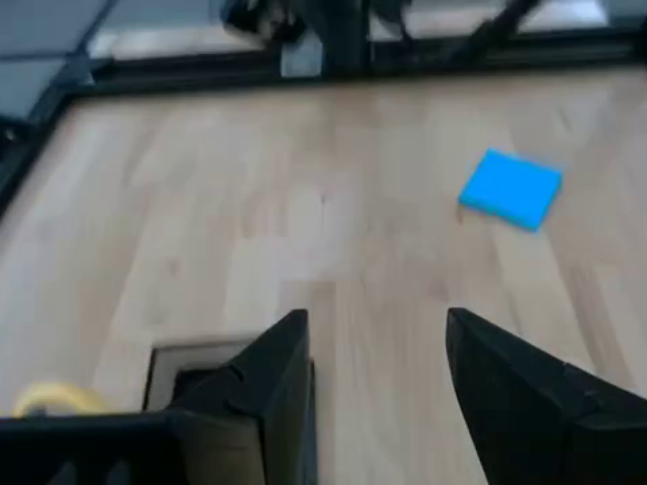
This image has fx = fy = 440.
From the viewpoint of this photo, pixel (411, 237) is 0.390 m away.
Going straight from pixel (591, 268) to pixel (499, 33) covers 0.294 m.
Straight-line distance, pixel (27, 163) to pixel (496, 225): 0.507 m.
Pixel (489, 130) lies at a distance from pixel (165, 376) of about 0.396 m.
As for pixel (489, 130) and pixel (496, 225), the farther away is pixel (489, 130).
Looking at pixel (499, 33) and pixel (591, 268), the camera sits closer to pixel (591, 268).
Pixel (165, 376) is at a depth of 0.319 m.
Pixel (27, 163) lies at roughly 0.500 m from the camera.
